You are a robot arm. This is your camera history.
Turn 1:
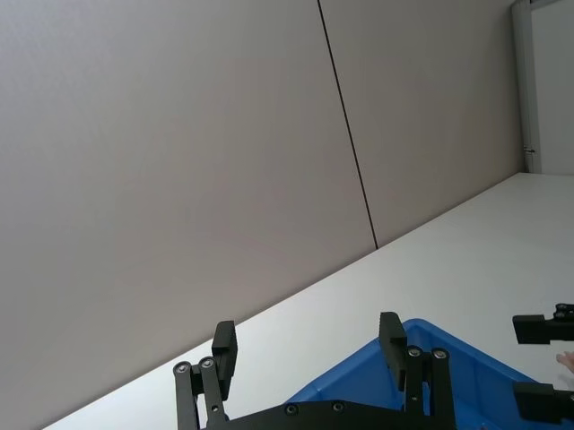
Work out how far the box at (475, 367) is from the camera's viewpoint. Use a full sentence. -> The camera sees the box at (475, 367) at a depth of 287 mm.
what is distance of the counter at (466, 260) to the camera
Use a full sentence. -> The z-distance from the camera to the counter at (466, 260) is 543 mm.
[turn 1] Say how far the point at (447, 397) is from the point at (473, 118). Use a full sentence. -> The distance from the point at (447, 397) to the point at (473, 118) is 704 mm.
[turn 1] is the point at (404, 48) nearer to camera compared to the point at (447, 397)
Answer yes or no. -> no
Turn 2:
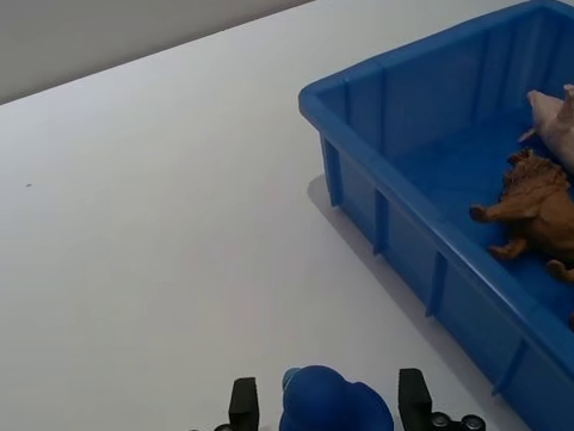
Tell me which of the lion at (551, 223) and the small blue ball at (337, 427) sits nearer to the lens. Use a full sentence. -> Of the lion at (551, 223) and the small blue ball at (337, 427), the lower depth value goes to the small blue ball.
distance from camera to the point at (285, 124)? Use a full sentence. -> The camera is separated from the point at (285, 124) by 350 mm.
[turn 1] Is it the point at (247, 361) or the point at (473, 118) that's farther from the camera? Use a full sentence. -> In terms of distance to the camera, between the point at (247, 361) and the point at (473, 118) the larger belongs to the point at (473, 118).
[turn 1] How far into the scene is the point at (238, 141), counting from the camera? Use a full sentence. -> Seen from the camera, the point at (238, 141) lies at a depth of 512 mm.
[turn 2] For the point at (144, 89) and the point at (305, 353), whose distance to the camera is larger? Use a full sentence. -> Between the point at (144, 89) and the point at (305, 353), the more distant from the lens is the point at (144, 89).
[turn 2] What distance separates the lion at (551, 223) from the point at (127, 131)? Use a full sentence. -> distance from the lion at (551, 223) to the point at (127, 131) is roughly 296 mm
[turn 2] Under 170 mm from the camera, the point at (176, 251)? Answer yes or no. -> no
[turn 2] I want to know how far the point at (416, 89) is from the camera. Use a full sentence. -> The camera is separated from the point at (416, 89) by 275 mm.
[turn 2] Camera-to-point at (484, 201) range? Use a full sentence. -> The camera is separated from the point at (484, 201) by 269 mm.
